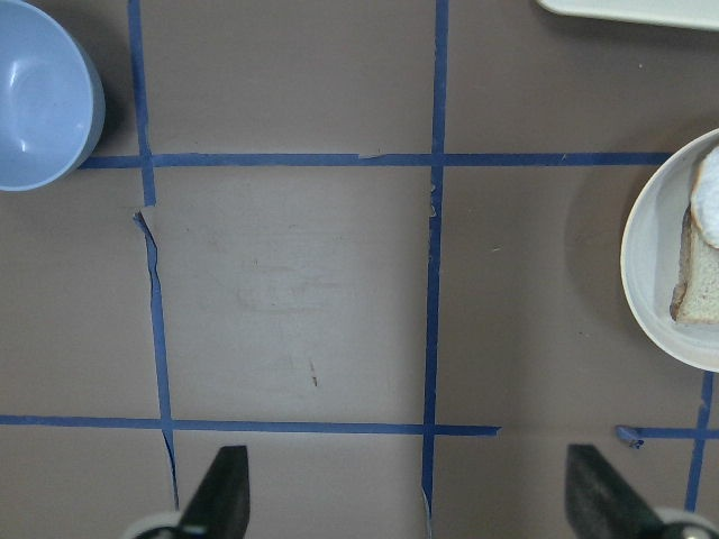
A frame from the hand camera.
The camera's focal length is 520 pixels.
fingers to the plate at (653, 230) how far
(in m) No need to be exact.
0.35
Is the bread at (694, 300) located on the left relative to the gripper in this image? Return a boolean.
false
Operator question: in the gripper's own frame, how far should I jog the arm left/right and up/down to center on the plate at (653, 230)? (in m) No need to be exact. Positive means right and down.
(0.22, -0.06)
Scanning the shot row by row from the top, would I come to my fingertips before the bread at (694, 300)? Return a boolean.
false
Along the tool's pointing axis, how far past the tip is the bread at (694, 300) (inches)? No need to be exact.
10
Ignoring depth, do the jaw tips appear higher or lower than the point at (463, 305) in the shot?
lower
